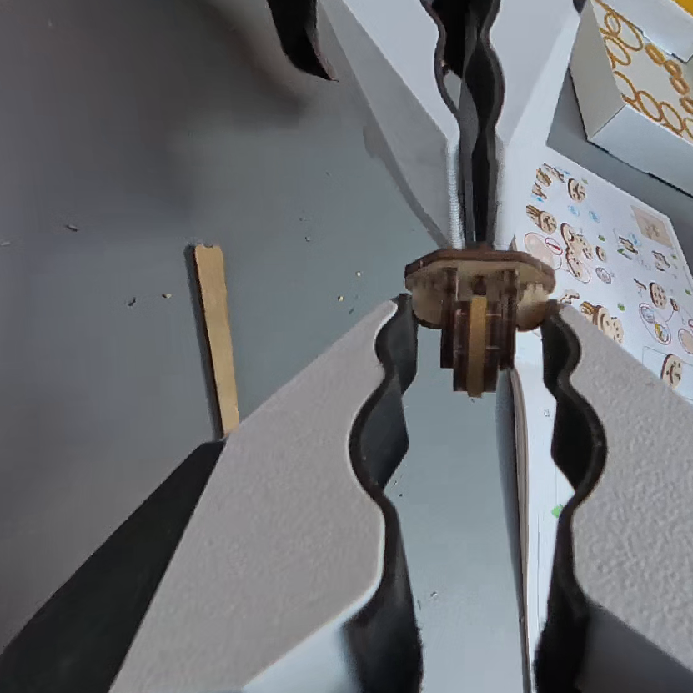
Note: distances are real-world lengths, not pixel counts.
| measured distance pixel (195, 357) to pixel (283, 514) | 0.138 m |
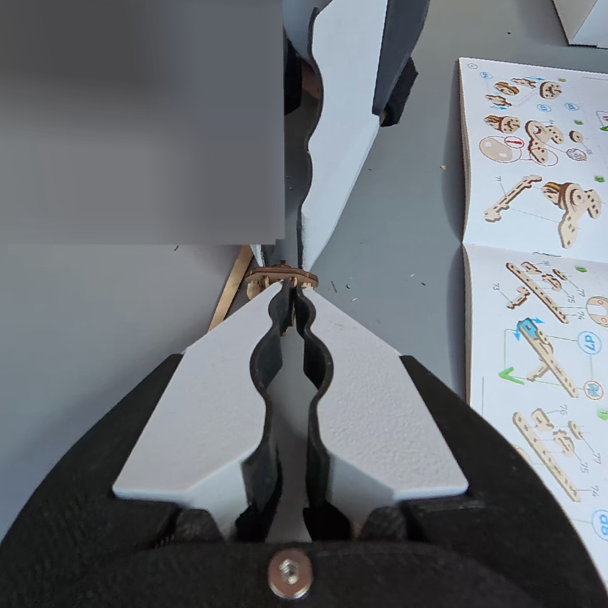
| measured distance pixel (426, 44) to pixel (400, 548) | 0.311 m |
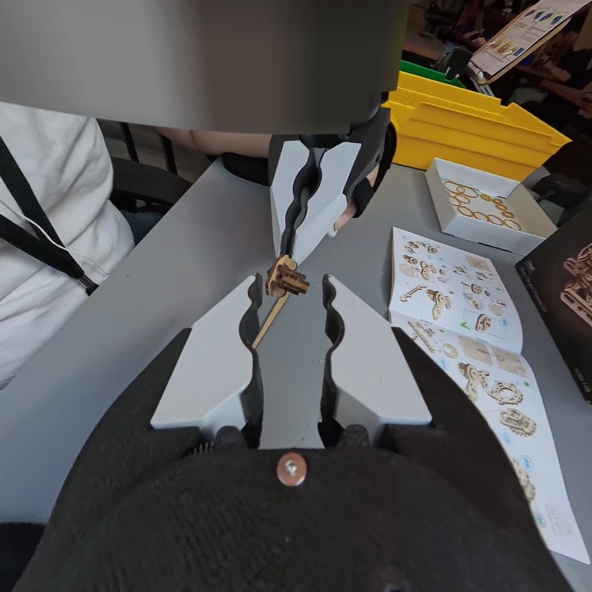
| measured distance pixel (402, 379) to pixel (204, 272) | 0.219 m |
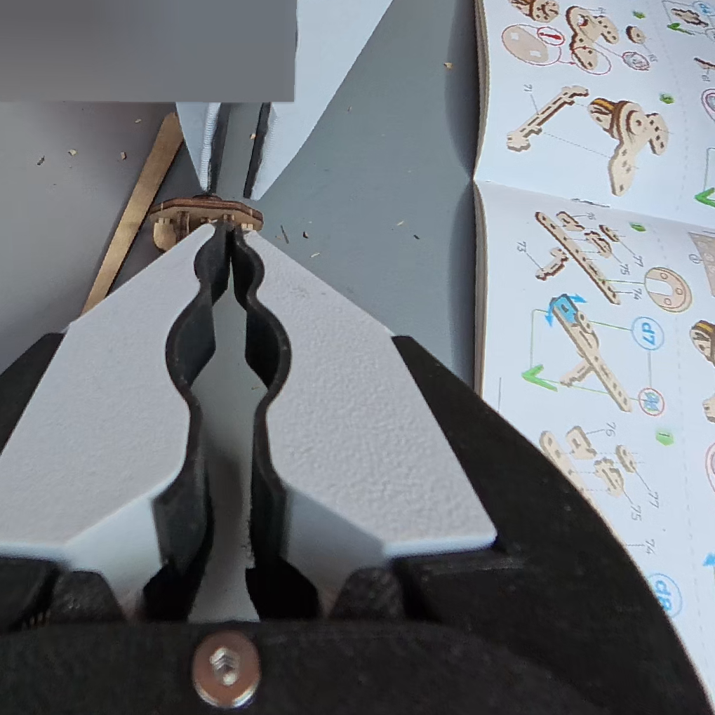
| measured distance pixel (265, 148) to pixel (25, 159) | 0.082 m |
